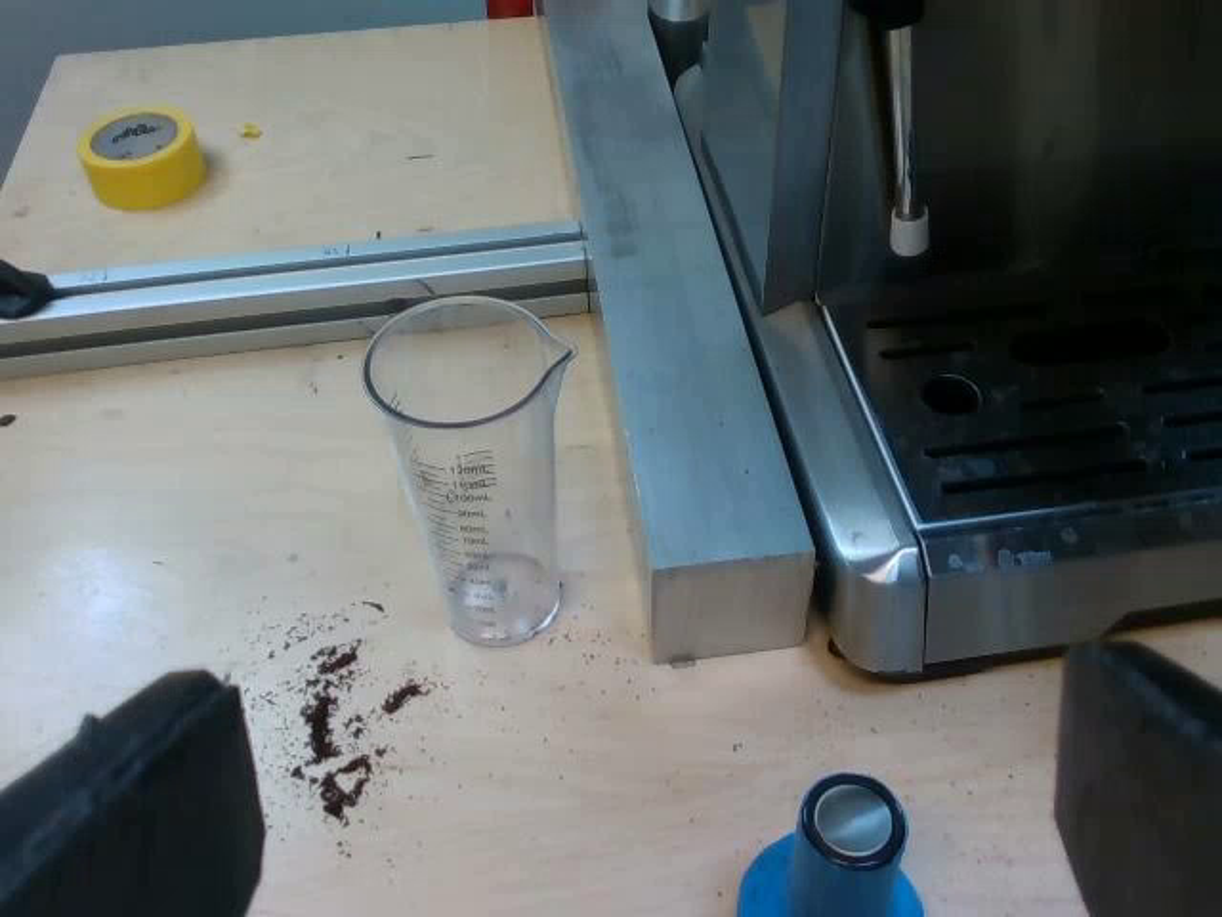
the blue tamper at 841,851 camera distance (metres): 0.270
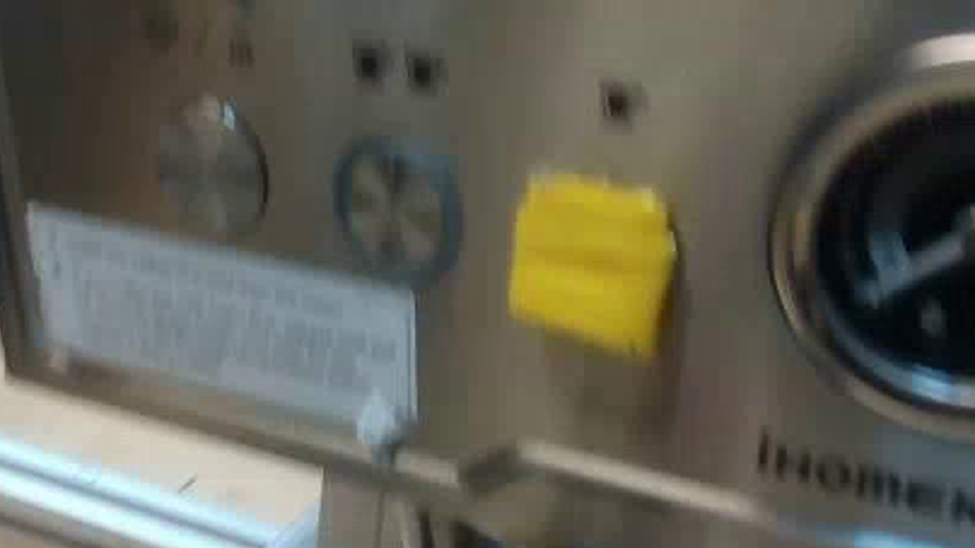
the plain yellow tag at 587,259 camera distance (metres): 0.191
